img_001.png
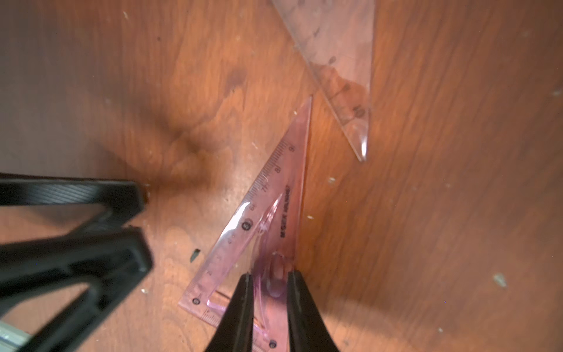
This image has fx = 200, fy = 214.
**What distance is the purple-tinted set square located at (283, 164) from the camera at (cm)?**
~8.1 centimeters

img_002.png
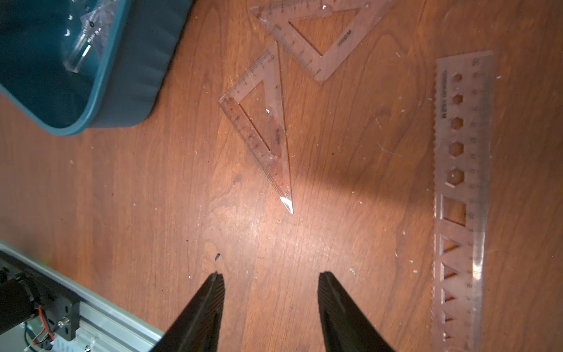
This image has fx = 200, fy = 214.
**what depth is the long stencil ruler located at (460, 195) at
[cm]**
~14.3 centimeters

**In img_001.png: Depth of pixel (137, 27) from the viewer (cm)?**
~7.8 centimeters

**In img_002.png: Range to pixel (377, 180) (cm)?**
~15.6 centimeters

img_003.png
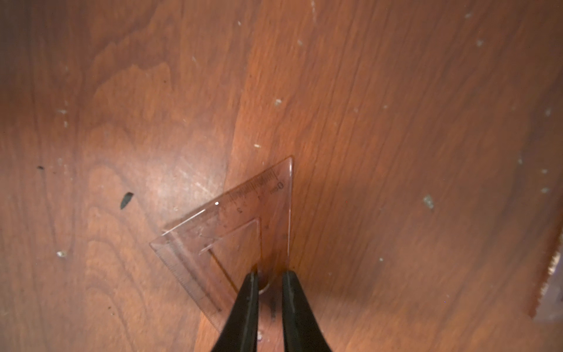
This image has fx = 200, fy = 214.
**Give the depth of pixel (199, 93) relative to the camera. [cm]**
~7.7 centimeters

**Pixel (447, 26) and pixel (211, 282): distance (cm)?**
~13.7 centimeters

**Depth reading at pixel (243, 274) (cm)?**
~9.4 centimeters

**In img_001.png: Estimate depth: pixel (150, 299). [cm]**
~11.5 centimeters

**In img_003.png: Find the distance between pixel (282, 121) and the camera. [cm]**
~7.8 centimeters

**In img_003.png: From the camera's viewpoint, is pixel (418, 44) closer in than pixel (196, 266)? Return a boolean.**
true

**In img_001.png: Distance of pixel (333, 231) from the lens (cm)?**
~8.5 centimeters

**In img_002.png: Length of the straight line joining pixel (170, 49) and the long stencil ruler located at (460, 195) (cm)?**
~26.4 centimeters

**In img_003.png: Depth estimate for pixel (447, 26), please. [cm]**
~7.0 centimeters

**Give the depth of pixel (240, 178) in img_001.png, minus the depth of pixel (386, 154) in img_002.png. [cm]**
-6.6 centimeters

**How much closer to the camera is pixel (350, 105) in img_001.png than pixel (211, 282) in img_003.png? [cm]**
2.4 centimeters

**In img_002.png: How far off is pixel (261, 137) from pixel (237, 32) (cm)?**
~8.7 centimeters

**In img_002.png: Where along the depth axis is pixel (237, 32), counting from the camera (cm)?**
~17.2 centimeters

